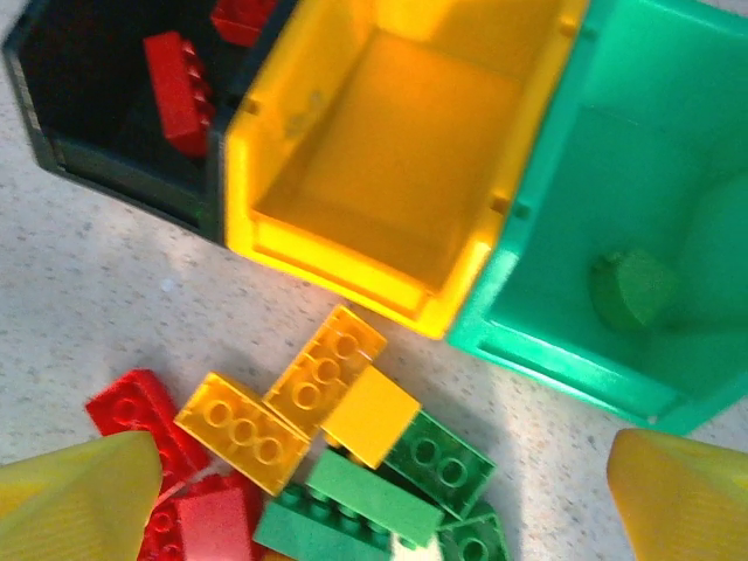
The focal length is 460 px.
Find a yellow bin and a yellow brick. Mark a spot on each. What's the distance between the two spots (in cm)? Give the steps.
Yellow bin: pixel (382, 129), depth ≈ 27.6 cm
Yellow brick: pixel (224, 415), depth ≈ 23.5 cm
Offset across the image ≈ 18.1 cm
Depth offset = 27.6 - 23.5 = 4.1 cm
Total distance = √(offset across the image² + depth offset²) = √(18.1² + 4.1²) = 18.6 cm
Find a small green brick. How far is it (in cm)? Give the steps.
Location: (429, 456)
Edges: (402, 436), (479, 493)
Size in the image = √((479 - 402)² + (493 - 436)²) = 96 px
True size ≈ 4.6 cm
Distance = focal length × true size / size in the image = 460 × 4.6 / 96 = 22.0 cm
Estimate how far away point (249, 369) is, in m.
0.258
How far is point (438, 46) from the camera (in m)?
0.279
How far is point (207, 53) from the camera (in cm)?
28.9
